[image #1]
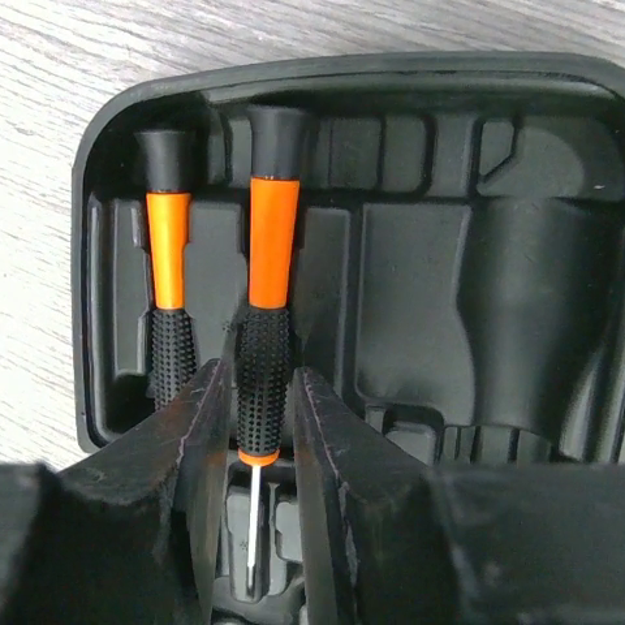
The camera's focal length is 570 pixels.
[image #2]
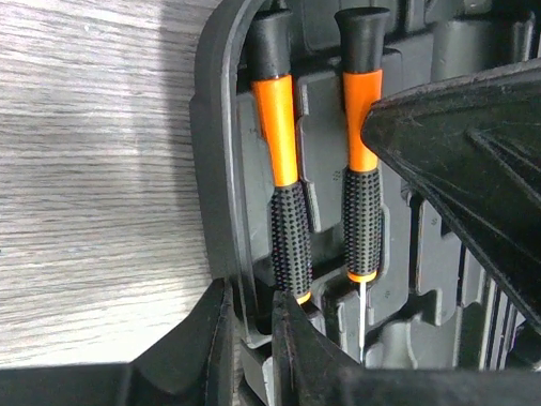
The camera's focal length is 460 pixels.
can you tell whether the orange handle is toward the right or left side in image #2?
Right.

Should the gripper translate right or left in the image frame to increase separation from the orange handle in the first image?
Right.

